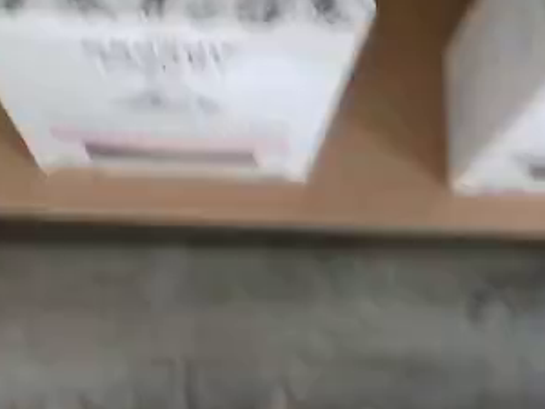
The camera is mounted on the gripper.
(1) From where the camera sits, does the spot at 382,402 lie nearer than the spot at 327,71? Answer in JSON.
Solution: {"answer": false}
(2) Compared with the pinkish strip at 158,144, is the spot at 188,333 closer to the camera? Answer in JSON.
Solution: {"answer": false}
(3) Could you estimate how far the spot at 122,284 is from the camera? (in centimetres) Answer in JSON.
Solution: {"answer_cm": 55.6}
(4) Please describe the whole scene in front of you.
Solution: The view is blurry, looking down at a tan surface like a shelf with two pale boxes on it. The one on the left has dark markings along its top and a pinkish band near its bottom, while the other is cut off by the right edge. Below the tan surface is a mottled grey area that looks like a floor.
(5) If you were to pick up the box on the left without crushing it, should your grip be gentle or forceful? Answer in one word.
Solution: Gentle
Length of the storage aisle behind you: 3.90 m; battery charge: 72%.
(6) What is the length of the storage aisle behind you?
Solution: It is 3.90 m.
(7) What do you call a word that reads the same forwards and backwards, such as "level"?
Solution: A word that reads the same in both directions is called a palindrome.
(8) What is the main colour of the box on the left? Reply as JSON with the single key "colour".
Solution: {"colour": "white"}
